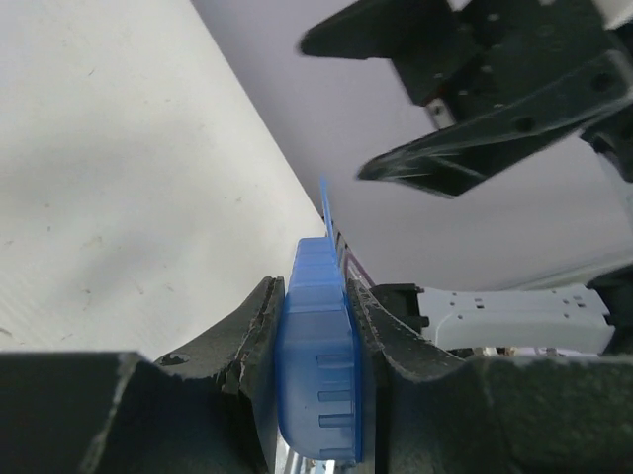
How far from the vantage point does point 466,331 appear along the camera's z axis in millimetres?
413

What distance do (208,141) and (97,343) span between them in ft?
0.897

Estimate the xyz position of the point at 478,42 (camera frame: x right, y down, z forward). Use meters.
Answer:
(0.090, -0.110, 0.214)

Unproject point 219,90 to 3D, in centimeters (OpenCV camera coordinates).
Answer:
(-13.2, -20.3, 51.9)

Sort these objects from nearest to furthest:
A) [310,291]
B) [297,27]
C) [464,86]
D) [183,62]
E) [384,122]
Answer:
[310,291] < [464,86] < [183,62] < [297,27] < [384,122]

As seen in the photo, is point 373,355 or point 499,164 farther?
point 499,164

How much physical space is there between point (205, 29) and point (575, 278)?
795mm

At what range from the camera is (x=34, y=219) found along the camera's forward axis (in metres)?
0.242

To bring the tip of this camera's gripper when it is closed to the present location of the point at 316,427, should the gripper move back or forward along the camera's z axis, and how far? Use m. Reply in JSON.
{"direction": "back", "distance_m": 0.050}

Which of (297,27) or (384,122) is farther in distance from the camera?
(384,122)

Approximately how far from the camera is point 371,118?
641 millimetres

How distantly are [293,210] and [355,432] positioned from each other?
19.99 inches

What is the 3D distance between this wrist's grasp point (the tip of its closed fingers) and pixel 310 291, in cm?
1.4

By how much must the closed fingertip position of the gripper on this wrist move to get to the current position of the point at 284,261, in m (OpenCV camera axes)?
(-0.043, 0.009, 0.364)

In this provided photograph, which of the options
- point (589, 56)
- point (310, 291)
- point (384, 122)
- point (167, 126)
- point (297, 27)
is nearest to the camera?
point (310, 291)

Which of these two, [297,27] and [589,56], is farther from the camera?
[297,27]

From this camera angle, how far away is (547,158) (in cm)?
63.9

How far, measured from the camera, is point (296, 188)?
25.03 inches

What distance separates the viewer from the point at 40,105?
10.79 inches

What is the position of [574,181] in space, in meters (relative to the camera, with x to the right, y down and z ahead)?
(0.438, -0.102, 0.653)

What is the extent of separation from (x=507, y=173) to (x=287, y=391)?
672 millimetres

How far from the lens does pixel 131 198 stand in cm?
31.9

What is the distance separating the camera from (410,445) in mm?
55

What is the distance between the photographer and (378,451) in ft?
0.227

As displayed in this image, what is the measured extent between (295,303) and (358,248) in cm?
66.1

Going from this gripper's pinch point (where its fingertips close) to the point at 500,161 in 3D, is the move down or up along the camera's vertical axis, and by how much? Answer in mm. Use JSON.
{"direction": "up", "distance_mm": 61}

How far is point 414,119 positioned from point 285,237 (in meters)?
0.297
